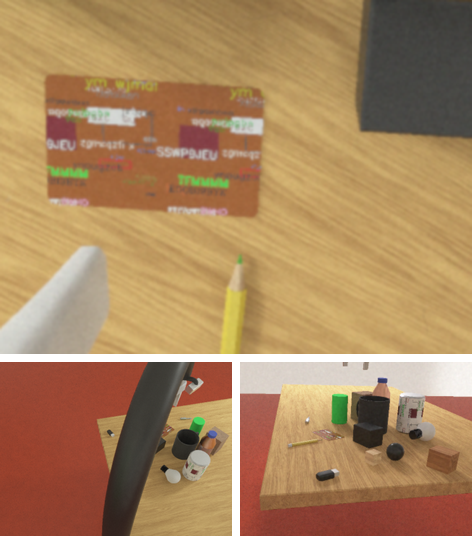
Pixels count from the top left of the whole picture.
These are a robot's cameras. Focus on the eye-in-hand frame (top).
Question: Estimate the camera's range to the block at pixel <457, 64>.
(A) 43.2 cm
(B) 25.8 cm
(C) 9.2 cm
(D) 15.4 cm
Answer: (B) 25.8 cm

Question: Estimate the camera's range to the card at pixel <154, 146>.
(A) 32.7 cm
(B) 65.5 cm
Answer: (A) 32.7 cm

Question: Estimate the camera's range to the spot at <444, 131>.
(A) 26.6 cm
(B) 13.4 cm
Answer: (A) 26.6 cm

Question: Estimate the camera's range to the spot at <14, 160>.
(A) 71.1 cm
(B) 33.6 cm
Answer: (B) 33.6 cm

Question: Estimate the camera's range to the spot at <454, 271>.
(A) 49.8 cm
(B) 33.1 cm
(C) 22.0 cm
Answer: (B) 33.1 cm

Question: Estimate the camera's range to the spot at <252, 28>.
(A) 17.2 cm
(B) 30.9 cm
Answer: (B) 30.9 cm

